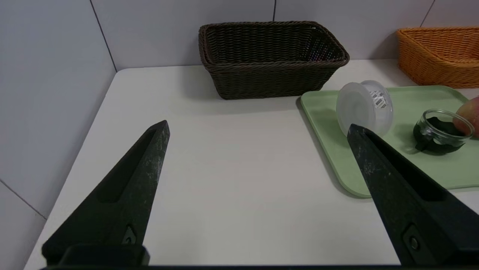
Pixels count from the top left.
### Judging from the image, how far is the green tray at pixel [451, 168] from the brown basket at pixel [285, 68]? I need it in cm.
Approx. 33.0 cm

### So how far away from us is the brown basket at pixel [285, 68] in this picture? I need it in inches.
Approx. 17.6 in

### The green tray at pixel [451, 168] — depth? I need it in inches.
Approx. 15.8 in

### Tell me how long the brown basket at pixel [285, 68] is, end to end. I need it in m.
Approx. 0.290 m

